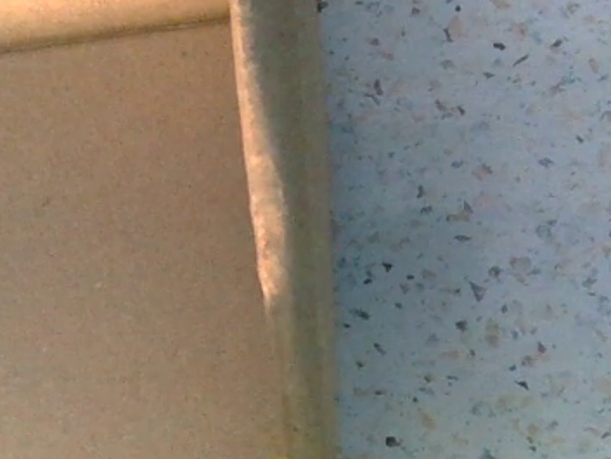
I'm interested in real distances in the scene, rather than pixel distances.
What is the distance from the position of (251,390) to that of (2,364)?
4.9cm

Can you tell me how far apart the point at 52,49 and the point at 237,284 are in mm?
57

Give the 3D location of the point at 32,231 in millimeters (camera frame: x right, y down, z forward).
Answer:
(-52, 0, 128)

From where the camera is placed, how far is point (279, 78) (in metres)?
0.067

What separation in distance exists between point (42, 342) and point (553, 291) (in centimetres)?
9.6

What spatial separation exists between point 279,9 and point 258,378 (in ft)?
0.235

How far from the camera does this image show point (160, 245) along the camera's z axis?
0.407ft

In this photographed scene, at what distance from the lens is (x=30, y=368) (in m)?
0.127

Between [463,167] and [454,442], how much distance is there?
0.052 m

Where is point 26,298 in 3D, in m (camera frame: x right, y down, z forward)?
(-0.053, 0.013, 0.128)

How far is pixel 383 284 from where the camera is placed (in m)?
0.129

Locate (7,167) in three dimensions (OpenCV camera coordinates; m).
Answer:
(-0.057, -0.012, 0.130)

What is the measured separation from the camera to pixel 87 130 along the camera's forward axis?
12.8 centimetres

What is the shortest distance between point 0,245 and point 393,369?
78mm

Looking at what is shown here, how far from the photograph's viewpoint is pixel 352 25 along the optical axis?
13.4 centimetres

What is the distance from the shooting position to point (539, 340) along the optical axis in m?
0.124

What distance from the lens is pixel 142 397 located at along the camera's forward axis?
0.123 metres

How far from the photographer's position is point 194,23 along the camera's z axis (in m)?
0.126
